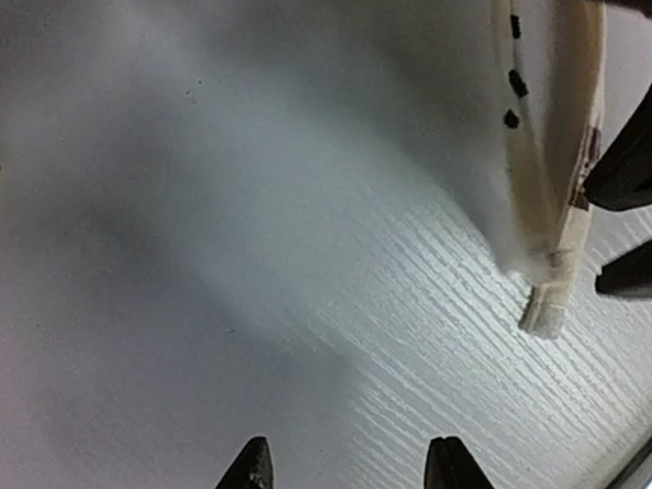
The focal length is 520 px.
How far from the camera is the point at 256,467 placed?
0.280 feet

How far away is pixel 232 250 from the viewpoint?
149 mm

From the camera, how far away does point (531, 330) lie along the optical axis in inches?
5.84

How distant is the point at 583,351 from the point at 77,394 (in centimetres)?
16.3

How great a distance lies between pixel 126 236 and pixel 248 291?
4.1 cm

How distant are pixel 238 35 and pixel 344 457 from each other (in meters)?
0.133

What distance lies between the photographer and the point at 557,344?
5.85 inches

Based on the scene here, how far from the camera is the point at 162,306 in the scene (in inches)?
5.89

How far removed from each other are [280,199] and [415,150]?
0.042 meters

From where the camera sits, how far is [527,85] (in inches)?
5.72

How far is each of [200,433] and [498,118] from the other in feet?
0.437

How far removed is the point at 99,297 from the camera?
15.0 cm

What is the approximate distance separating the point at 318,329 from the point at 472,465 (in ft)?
0.242

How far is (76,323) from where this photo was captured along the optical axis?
5.91 inches

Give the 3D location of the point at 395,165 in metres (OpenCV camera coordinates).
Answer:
(0.020, -0.023, 0.147)

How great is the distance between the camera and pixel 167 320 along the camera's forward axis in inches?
5.89

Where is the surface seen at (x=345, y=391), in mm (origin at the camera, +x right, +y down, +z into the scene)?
(6, 44, 150)

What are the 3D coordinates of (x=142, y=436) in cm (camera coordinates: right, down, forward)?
(-5.9, 6.2, 15.1)
